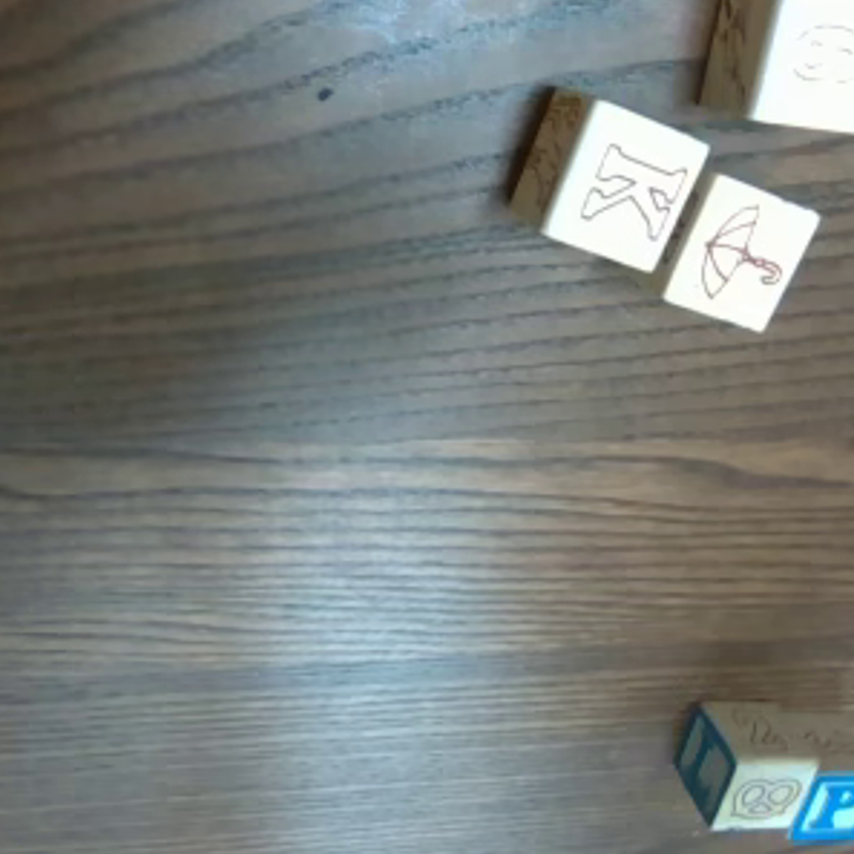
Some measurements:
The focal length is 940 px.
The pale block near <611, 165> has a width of 3.6 cm.
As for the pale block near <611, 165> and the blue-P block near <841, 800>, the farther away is the blue-P block.
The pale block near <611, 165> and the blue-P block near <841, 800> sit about 22.7 cm from each other.
